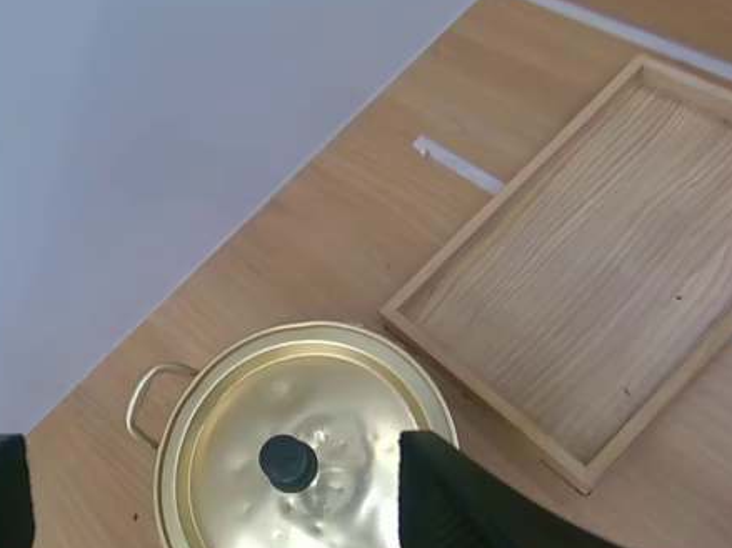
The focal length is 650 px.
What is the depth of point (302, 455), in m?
0.323
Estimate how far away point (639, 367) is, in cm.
37.5
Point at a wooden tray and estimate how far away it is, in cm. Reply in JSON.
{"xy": [591, 290], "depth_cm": 40.3}
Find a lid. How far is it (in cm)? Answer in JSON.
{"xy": [279, 453], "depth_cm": 32.4}
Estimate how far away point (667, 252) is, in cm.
39.9
